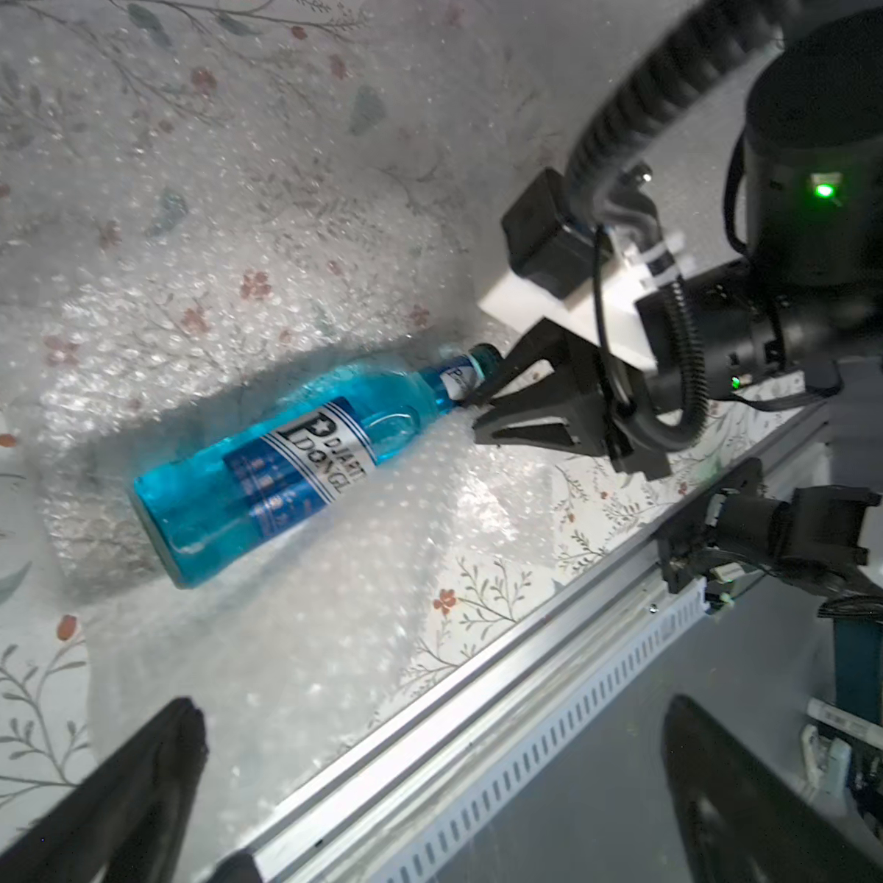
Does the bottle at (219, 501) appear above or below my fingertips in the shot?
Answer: The bottle at (219, 501) appears above the fingertips in the shot.
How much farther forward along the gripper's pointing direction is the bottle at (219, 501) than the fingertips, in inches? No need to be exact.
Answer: 5 inches.
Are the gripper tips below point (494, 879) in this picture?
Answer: No.
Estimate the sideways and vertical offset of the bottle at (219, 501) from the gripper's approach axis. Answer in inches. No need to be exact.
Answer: 3 inches to the left and 1 inch down.
